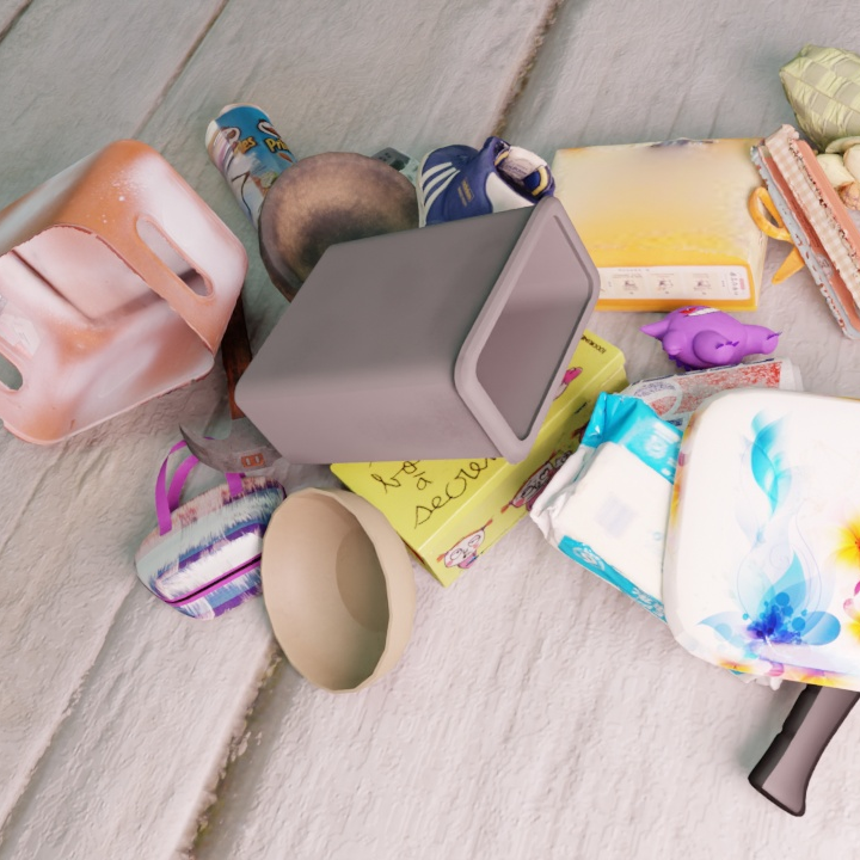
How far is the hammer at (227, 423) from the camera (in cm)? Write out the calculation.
Opposite edges: (236, 303), (275, 464)
Actual size across the line of sight: about 15.4 cm
Size in pixels = sqrt((275 - 236)^2 + (464 - 303)^2) = 166 px
Focal length: about 1100 px
Depth = focal length * actual size / size in pixels = 1100 * 15.4 / 166 = 102.0 cm
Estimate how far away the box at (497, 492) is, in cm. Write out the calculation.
Opposite edges: (402, 541), (613, 345)
Actual size across the line of sight: about 22.9 cm
Size in pixels = sqrt((613 - 402)^2 + (541 - 345)^2) = 288 px
Depth = focal length * actual size / size in pixels = 1100 * 22.9 / 288 = 87.5 cm
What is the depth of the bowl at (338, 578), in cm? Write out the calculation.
Opposite edges: (338, 489), (338, 692)
Actual size across the line of sight: about 15.1 cm
Size in pixels = 692 - 489 = 203 px
Depth = focal length * actual size / size in pixels = 1100 * 15.1 / 203 = 81.8 cm
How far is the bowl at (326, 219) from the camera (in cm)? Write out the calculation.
Opposite edges: (261, 259), (405, 176)
Actual size across the line of sight: about 15.4 cm
Size in pixels = sqrt((405 - 261)^2 + (259 - 176)^2) = 166 px
Depth = focal length * actual size / size in pixels = 1100 * 15.4 / 166 = 102.0 cm
